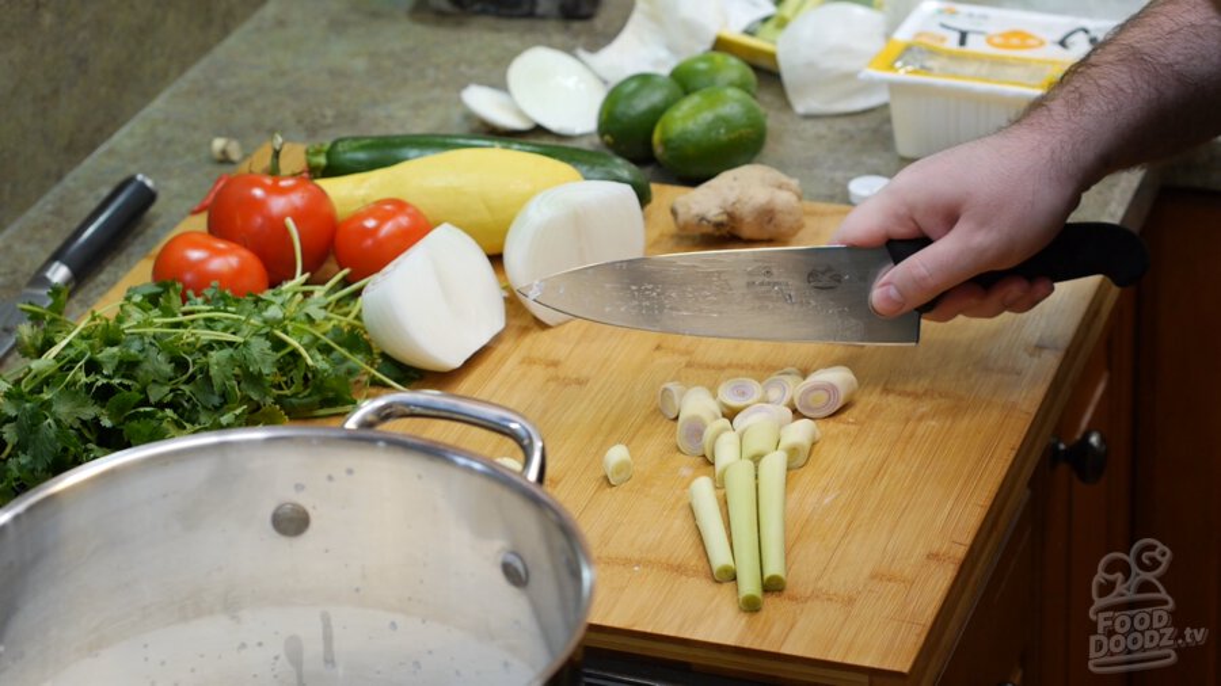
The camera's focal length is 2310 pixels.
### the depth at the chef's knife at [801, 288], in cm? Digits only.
127

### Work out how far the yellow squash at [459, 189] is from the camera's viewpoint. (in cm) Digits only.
141

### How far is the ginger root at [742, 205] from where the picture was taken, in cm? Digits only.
139

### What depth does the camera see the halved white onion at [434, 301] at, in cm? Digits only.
130

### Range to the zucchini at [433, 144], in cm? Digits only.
149

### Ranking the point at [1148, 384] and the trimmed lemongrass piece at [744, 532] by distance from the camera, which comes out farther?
point at [1148, 384]

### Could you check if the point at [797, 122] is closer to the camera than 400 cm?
yes

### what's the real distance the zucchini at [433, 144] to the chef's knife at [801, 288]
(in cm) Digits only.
32

